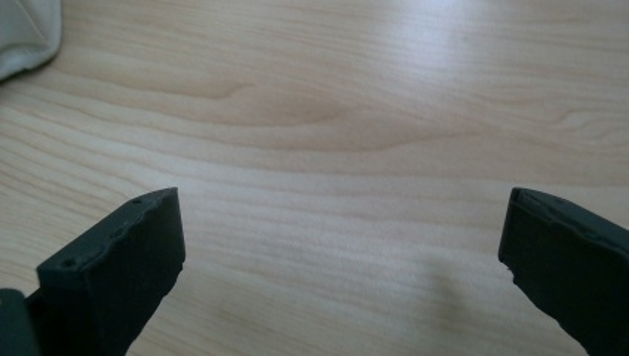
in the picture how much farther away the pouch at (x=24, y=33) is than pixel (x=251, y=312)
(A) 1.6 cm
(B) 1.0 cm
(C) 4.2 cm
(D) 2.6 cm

C

